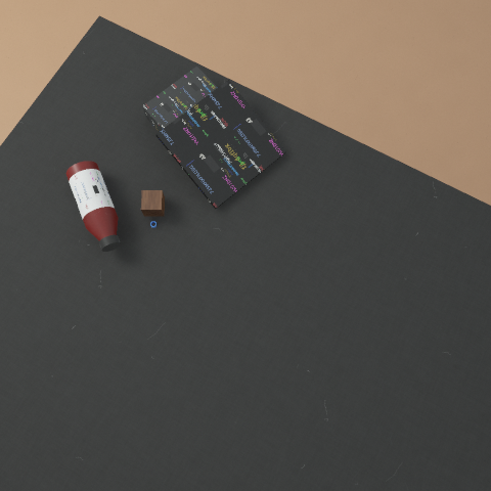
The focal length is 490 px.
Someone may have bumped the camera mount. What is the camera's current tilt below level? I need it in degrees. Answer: 74
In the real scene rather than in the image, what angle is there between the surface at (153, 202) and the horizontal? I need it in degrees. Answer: 0
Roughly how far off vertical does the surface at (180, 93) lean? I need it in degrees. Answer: 90
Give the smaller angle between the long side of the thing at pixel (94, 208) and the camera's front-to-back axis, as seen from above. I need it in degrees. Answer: 28
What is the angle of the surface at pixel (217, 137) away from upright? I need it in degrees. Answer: 75
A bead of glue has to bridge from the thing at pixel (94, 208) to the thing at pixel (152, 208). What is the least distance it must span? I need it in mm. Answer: 38
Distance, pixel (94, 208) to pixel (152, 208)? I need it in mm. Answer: 87
